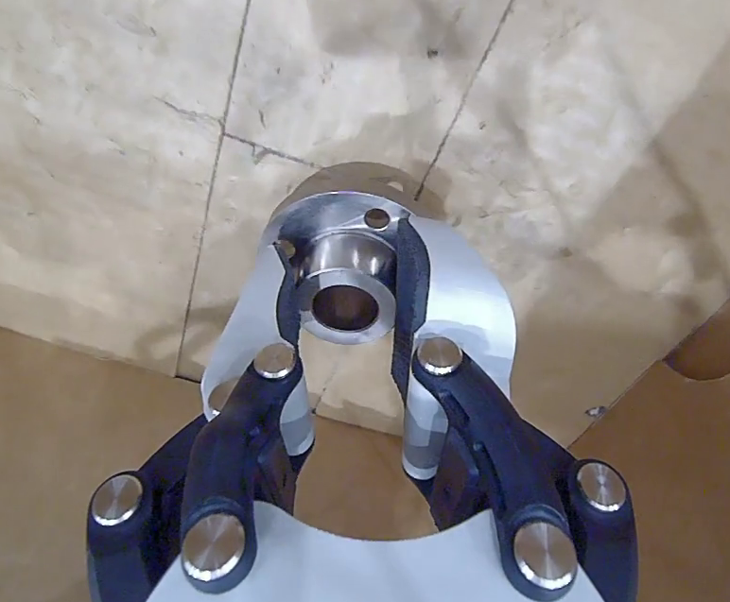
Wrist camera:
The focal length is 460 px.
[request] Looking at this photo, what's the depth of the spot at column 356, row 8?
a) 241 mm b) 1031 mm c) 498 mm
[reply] a)
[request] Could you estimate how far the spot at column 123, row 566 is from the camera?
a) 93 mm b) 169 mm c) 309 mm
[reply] a)
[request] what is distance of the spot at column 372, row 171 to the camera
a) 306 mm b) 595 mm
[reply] a)
